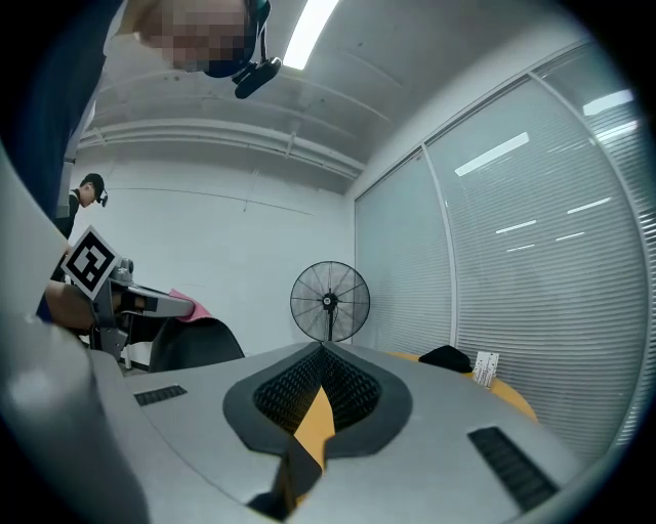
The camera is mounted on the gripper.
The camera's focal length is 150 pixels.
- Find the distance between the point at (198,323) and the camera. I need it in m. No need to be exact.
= 0.2
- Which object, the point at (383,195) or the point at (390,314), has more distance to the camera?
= point at (383,195)
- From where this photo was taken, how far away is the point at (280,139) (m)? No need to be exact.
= 1.3
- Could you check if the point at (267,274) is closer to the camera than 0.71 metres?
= no
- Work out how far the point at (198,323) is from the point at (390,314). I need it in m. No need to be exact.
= 1.2
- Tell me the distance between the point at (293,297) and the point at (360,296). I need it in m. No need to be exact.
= 0.6
